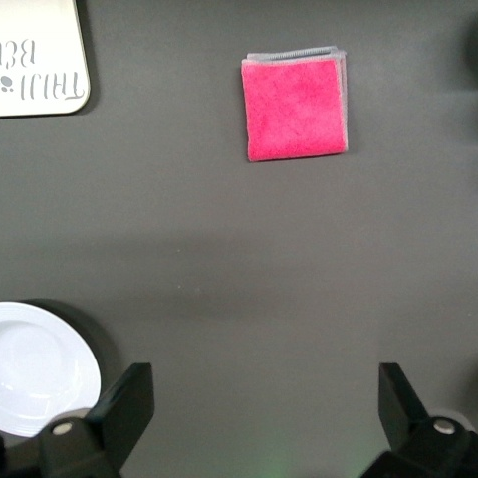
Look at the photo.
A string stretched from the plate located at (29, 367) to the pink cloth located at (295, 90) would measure 54.5 cm.
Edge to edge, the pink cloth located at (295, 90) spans 11.8 cm.
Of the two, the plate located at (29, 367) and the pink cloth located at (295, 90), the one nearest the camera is the pink cloth.
